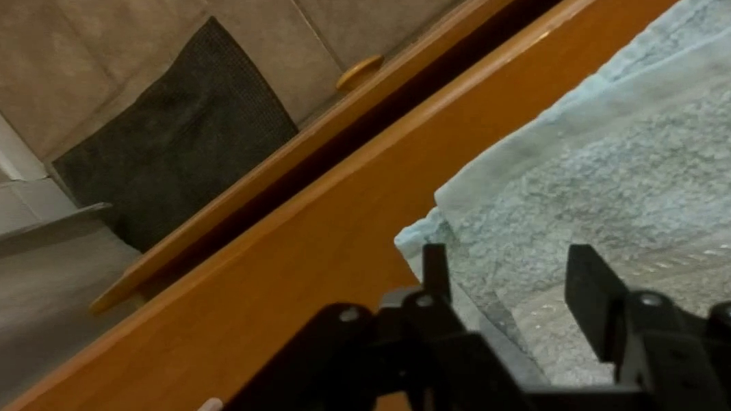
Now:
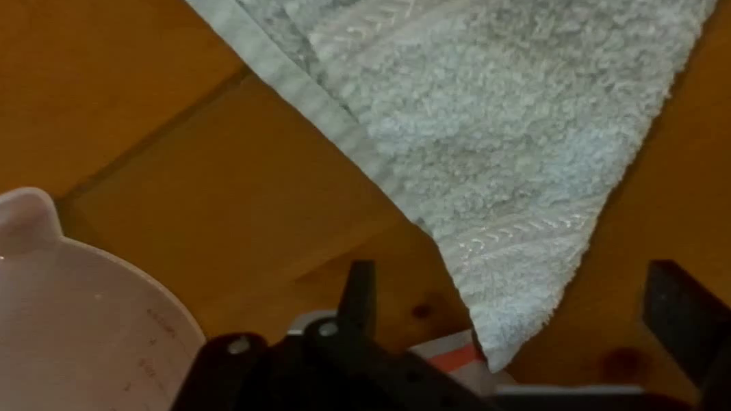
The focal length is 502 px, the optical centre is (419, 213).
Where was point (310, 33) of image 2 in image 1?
[512, 309]
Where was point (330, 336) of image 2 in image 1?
on the gripper
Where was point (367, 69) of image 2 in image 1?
[554, 334]
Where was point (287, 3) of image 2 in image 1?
[498, 289]
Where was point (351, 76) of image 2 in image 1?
[542, 339]
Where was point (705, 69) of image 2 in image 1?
out of view
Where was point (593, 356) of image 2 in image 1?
out of view
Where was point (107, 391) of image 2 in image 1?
out of view
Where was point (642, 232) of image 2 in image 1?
out of view
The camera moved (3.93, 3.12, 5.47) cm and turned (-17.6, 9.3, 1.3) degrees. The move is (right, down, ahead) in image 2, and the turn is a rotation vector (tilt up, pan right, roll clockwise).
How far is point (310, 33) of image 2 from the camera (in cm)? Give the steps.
Same point in image 1: (512, 309)
Lens distortion: small
With the camera's turn undone = (512, 309) rotated by (17.6, -9.3, -1.3) degrees = (429, 152)
Disparity in x = 429 − 310 = 119 px
Pixels from centre = 429 − 419 = 10 px
Depth = (focal length × move right − pixels from centre × move ahead) ÷ disparity = (502 × 3.93 − 10 × 5.47) ÷ 119 = (1972.86 − 54.7) ÷ 119 = 1918.16 ÷ 119 = 16.1 cm
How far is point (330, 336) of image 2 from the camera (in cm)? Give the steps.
Same point in image 1: it moves with the camera, so can't triangulate
Estimated depth ≈ 11.2 cm
